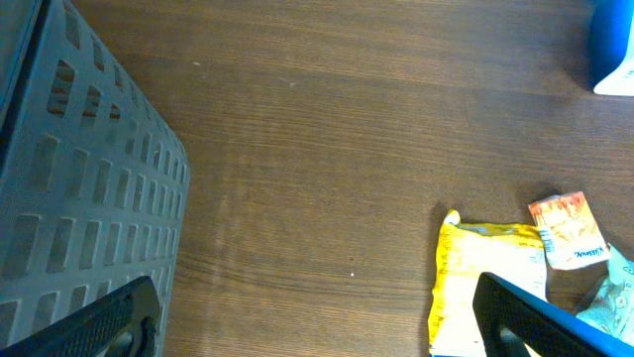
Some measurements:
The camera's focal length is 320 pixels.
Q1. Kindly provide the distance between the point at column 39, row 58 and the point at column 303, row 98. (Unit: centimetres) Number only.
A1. 28.8

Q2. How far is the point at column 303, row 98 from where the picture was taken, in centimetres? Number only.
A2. 40.6

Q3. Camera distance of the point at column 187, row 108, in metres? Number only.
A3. 0.404

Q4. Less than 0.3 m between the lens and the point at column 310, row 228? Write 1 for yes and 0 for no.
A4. 0

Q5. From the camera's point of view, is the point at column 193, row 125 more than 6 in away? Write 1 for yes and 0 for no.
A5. 1

